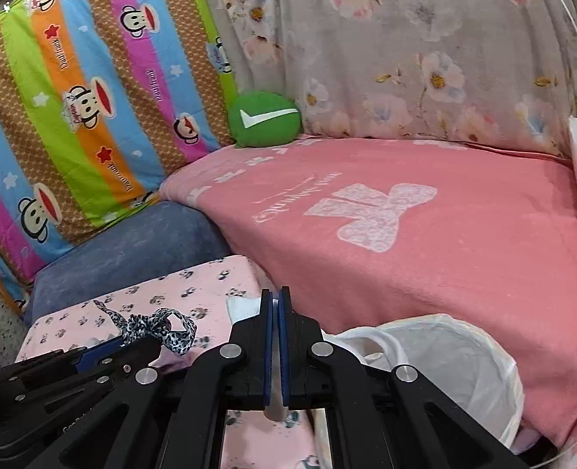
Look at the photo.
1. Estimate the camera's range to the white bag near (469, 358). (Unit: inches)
Around 10.8 in.
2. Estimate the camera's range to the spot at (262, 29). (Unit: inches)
Around 37.2 in.
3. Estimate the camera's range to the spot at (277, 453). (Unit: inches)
Around 8.4 in.
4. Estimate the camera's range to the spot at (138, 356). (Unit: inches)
Around 5.3 in.
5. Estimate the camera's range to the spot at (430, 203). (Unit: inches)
Around 19.5 in.
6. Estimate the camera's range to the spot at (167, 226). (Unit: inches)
Around 32.3 in.
